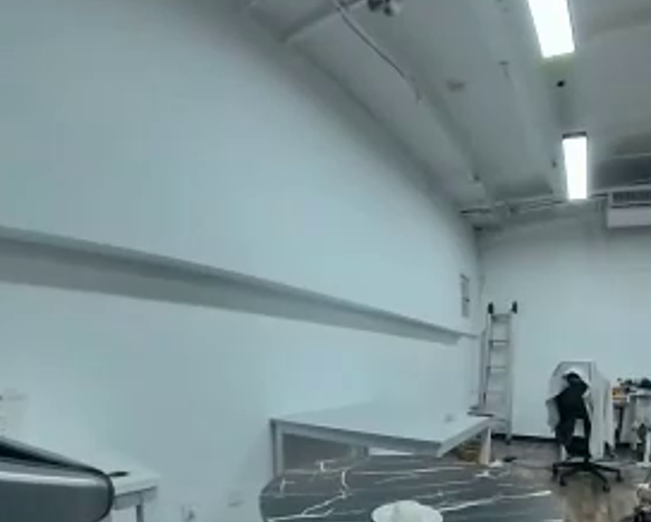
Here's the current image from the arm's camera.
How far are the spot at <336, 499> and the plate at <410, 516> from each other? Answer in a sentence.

The vector from the spot at <336, 499> to the plate at <410, 516> has a length of 0.7 ft.

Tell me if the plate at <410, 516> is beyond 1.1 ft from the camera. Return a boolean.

True

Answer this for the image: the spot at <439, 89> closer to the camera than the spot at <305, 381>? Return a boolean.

False

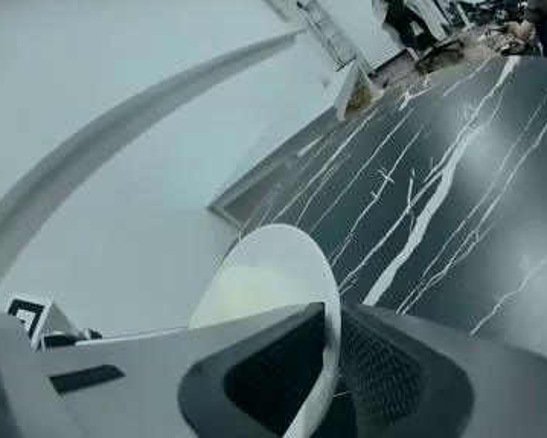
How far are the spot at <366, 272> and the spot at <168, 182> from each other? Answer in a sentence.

The vector from the spot at <366, 272> to the spot at <168, 182> has a length of 4.3 ft.

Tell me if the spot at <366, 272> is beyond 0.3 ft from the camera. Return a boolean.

True

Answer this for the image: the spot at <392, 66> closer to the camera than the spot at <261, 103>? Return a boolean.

False

